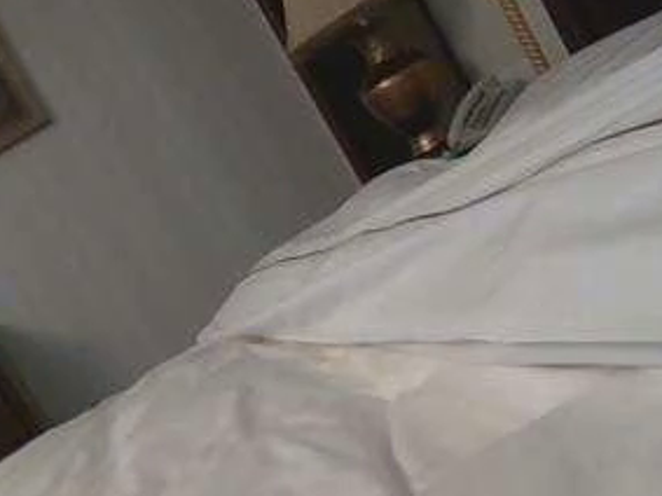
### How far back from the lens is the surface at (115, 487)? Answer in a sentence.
The z-distance from the camera to the surface at (115, 487) is 82.6 centimetres.

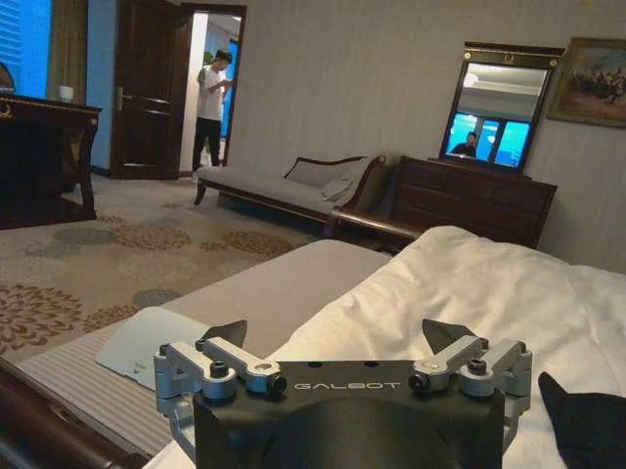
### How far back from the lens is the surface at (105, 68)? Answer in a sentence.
The z-distance from the camera to the surface at (105, 68) is 399.4 centimetres.

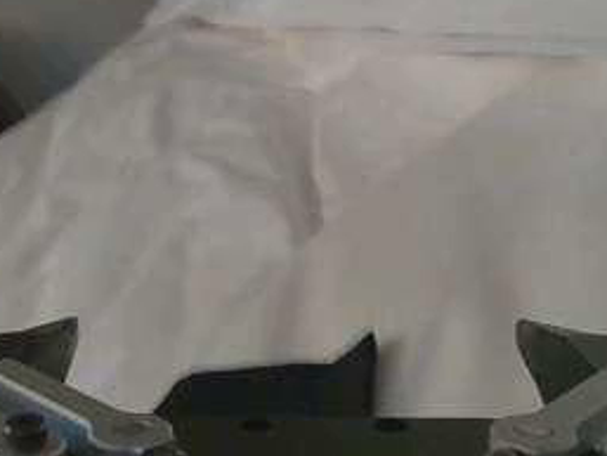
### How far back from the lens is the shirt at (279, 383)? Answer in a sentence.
The z-distance from the camera to the shirt at (279, 383) is 31.0 centimetres.

